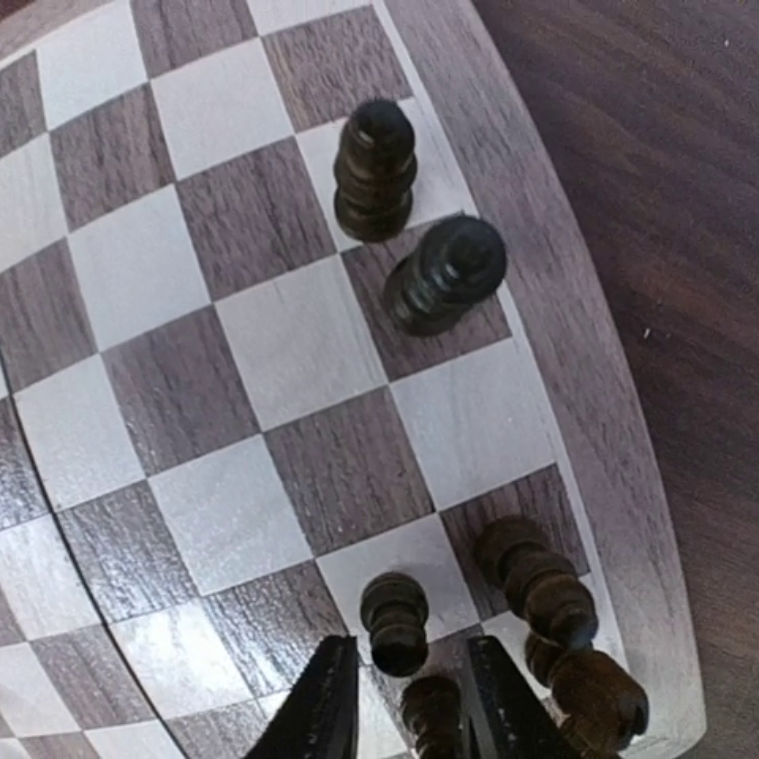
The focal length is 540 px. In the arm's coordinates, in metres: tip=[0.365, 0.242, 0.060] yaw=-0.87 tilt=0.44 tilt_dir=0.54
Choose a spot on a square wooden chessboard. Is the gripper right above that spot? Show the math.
Square wooden chessboard: pixel (169, 434)
Going straight down, the gripper lands at: (410, 662)
Offset right in the image ≈ -0.050 m
Offset up in the image ≈ 0.043 m
Image right, in the arm's axes = (cos(yaw), sin(yaw)) = (cos(-0.87), sin(-0.87)) = (0.645, -0.764)
Image up, in the arm's axes = (-sin(yaw), cos(yaw)) = (0.764, 0.645)
Move = offset right × image right + offset up × image up = -0.050 × (0.645, -0.764) + 0.043 × (0.764, 0.645) = (0.001, 0.066) m
New position = tip + move = (0.365, 0.242) + (0.001, 0.066) = (0.366, 0.308) m
Distance to move = √(0.001² + 0.066²) = 0.066 m
Lined up (within 0.02 m)? 0.066 ≥ 0.02, so no
